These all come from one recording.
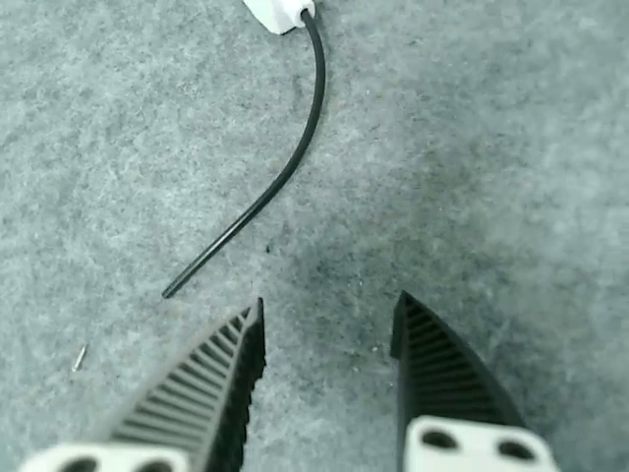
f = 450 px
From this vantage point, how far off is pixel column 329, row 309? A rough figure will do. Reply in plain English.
Close to 148 millimeters.
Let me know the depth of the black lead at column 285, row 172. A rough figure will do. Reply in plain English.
About 151 millimeters.
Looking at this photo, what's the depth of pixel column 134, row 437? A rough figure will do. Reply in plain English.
Approximately 80 millimeters.
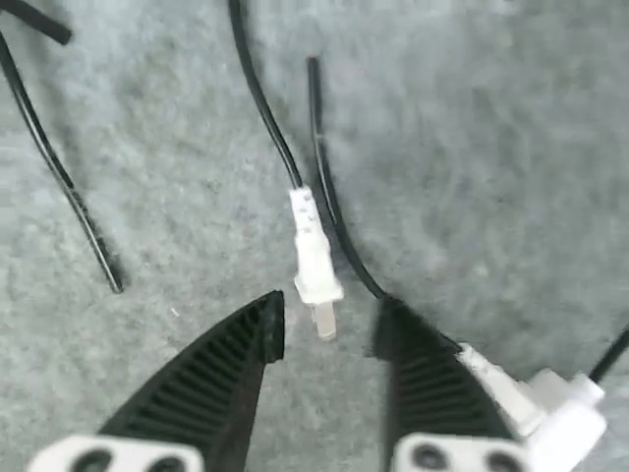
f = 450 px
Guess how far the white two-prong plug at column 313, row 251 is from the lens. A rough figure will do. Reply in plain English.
Its depth is about 155 millimeters.
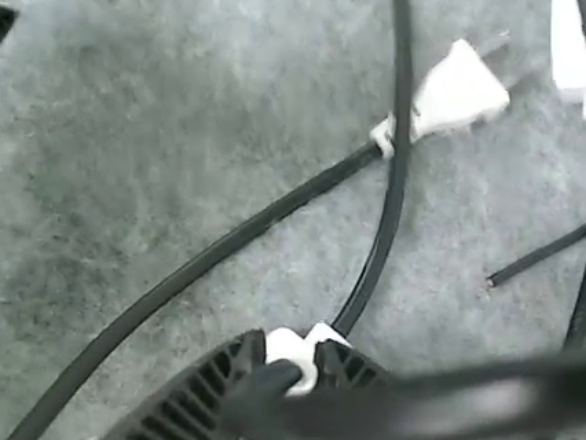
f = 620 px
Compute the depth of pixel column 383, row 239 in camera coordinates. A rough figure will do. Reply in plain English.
Around 181 millimeters.
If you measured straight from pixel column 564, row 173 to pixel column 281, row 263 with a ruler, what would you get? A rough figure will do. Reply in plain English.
roughly 89 millimeters
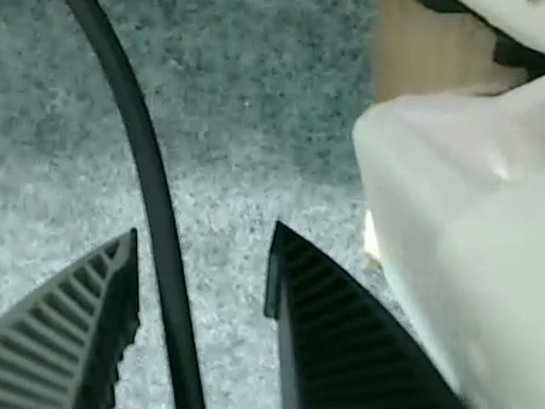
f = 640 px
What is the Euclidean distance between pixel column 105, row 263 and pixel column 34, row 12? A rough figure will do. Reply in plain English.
They're about 52 millimeters apart.
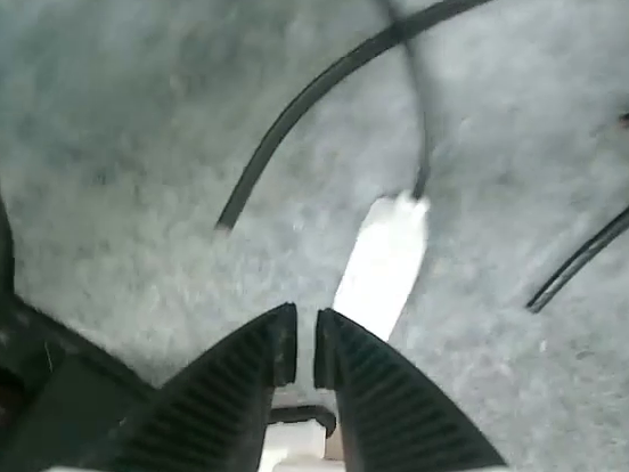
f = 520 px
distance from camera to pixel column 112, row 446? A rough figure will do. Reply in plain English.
It's roughly 83 millimeters from the lens.
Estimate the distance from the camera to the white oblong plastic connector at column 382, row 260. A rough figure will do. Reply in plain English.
I'd say 198 millimeters.
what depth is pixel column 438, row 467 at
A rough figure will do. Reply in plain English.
I'd estimate 81 millimeters.
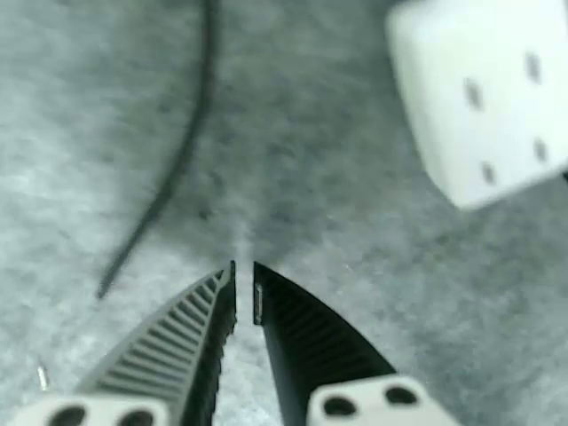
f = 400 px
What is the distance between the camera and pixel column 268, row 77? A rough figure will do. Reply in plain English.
About 99 millimeters.
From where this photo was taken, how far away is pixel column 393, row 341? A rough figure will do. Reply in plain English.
Looks like 146 millimeters.
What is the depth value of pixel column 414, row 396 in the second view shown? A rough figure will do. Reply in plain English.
Looks like 90 millimeters.
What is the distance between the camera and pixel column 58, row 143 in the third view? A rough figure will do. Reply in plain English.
Depth: 190 millimeters.
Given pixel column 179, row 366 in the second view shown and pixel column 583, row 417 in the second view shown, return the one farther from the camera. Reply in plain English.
Pixel column 583, row 417 in the second view shown lies farther out.
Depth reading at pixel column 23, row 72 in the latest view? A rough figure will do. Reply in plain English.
Roughly 96 millimeters.
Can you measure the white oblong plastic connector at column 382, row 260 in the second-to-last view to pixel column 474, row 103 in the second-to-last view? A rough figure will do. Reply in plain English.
About 67 millimeters.
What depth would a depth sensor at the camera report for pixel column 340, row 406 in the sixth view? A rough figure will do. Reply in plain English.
The camera is 69 millimeters from pixel column 340, row 406 in the sixth view.
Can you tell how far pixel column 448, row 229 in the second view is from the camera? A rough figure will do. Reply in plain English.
Depth: 168 millimeters.
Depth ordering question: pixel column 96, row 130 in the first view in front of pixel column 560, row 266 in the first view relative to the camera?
No.
